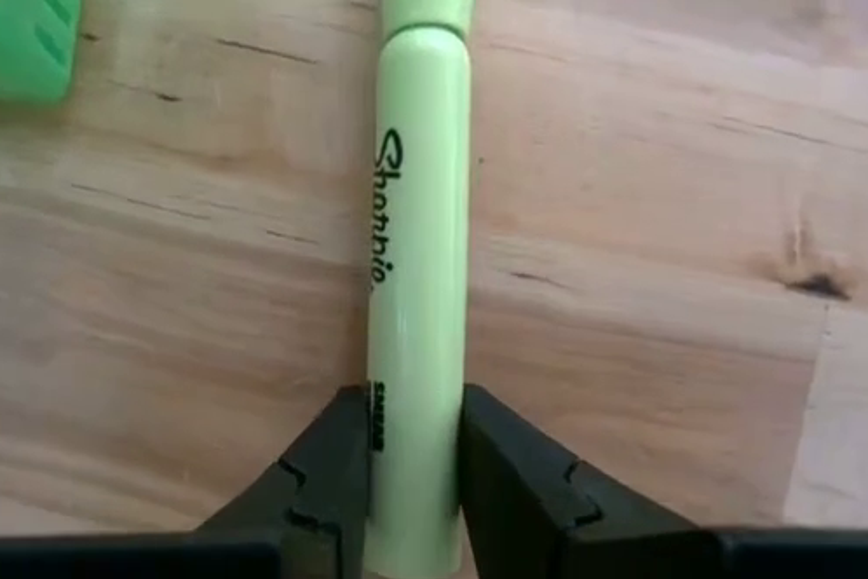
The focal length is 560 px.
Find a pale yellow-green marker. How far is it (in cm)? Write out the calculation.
Position in the image: (422, 157)
Edges: (372, 288), (466, 291)
Size in pixels = √((466 - 372)² + (291 - 288)²) = 94 px
Actual size ≈ 1.4 cm
Depth = focal length × actual size / size in pixels = 560 × 1.4 / 94 = 8.3 cm
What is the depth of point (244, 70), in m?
0.10
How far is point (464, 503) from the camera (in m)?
0.09
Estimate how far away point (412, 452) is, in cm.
8.5
